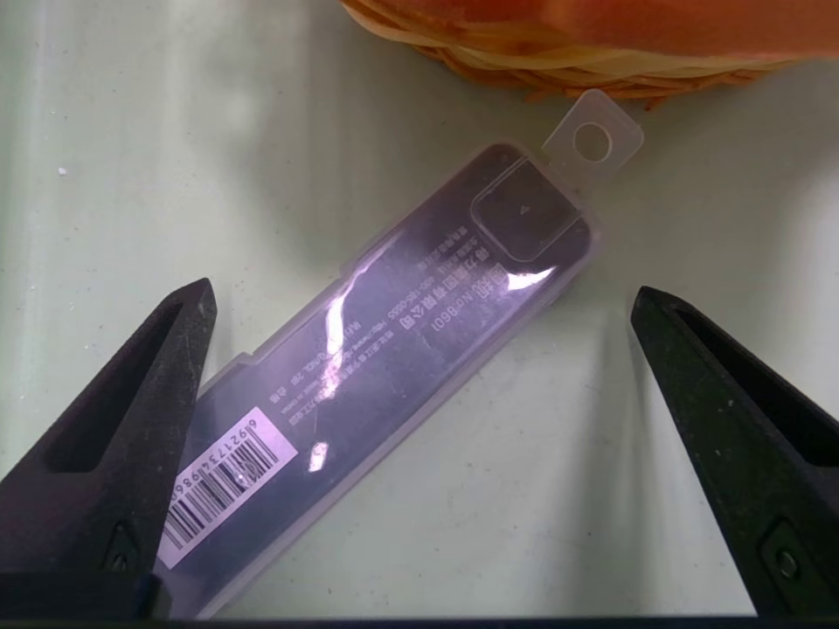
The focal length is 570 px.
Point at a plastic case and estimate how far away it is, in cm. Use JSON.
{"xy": [311, 404], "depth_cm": 11.7}
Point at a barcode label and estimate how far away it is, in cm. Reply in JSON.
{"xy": [233, 468], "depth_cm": 11.5}
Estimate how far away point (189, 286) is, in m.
0.116
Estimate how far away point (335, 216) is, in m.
0.139
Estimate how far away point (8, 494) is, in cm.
6.9
